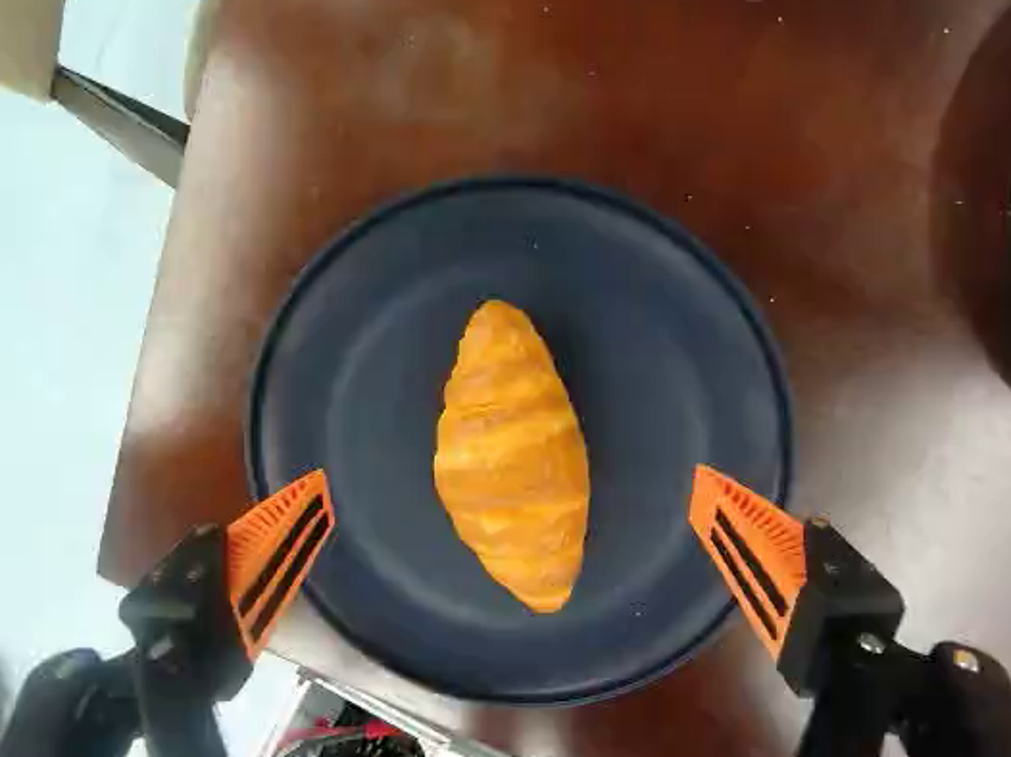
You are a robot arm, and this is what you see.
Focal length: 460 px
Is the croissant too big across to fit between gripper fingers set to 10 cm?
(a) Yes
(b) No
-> (b) No
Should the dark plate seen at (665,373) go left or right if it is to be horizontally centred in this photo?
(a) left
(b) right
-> (a) left
